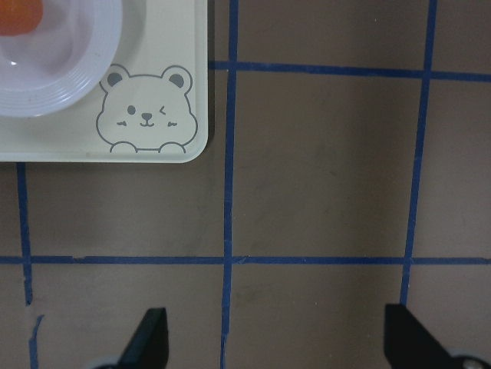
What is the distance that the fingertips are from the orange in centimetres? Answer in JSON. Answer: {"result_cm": 38.0}
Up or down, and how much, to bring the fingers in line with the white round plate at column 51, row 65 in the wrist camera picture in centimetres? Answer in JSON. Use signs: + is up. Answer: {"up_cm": 16.3}
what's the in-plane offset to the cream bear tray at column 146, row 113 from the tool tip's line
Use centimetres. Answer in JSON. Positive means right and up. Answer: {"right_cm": -13.1, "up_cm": 11.1}
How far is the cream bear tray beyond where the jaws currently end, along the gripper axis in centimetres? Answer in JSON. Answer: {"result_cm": 27.0}
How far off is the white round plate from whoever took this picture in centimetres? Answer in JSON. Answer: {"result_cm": 39.9}
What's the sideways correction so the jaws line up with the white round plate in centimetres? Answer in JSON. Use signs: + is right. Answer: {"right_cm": -23.2}
